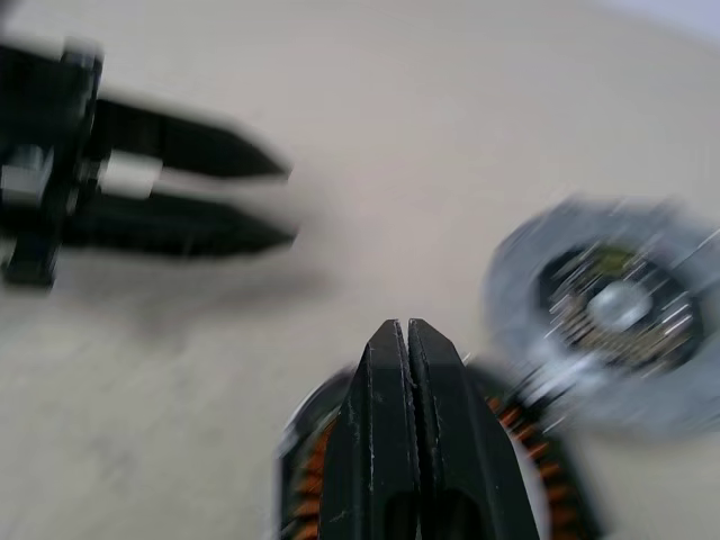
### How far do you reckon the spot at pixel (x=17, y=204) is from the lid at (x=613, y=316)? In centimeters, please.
Approx. 19.7 cm.

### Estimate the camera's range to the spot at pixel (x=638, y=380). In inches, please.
Approx. 5.5 in.

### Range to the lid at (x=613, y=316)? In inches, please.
Approx. 6.1 in.

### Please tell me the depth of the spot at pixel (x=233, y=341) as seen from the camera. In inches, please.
Approx. 7.2 in.

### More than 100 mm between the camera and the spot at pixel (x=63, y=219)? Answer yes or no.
Yes.

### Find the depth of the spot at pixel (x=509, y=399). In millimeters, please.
Approx. 143 mm.

